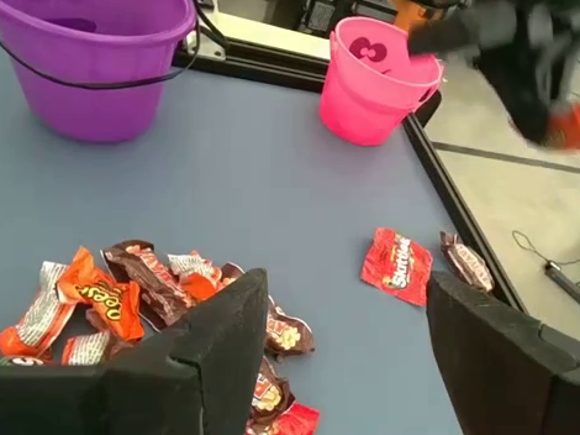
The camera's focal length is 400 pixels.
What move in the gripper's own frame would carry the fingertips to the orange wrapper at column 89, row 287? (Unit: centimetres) Left 16.3 cm, down 8.5 cm, forward 13.9 cm
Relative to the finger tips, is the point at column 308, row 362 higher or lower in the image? Lower
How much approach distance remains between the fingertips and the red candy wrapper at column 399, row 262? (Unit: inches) 11.1 in
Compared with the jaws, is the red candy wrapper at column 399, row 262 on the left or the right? Right
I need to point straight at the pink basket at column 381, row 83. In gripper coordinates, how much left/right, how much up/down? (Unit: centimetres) Right 6.9 cm, up 3.7 cm
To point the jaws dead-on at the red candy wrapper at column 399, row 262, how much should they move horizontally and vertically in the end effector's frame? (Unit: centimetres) Right 8.0 cm, down 13.8 cm
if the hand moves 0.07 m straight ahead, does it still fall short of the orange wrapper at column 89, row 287 Yes
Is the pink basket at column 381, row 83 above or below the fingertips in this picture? Above
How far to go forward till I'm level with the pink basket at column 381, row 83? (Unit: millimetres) 389 mm
